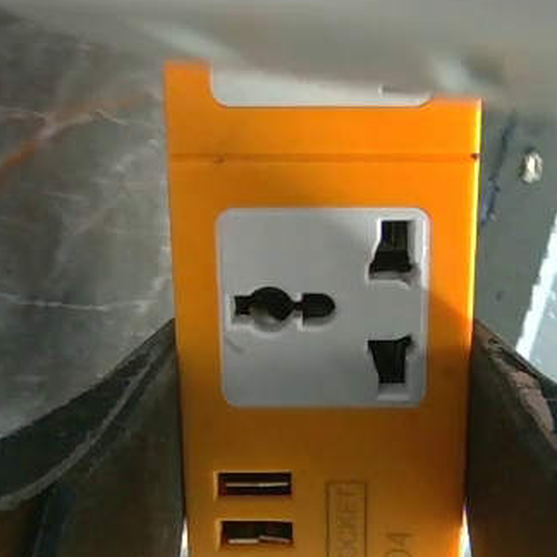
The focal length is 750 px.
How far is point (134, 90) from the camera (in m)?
0.154
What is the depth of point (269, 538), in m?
0.124
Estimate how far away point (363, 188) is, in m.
0.115
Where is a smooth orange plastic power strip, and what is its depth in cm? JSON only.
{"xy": [367, 514], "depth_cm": 12.4}
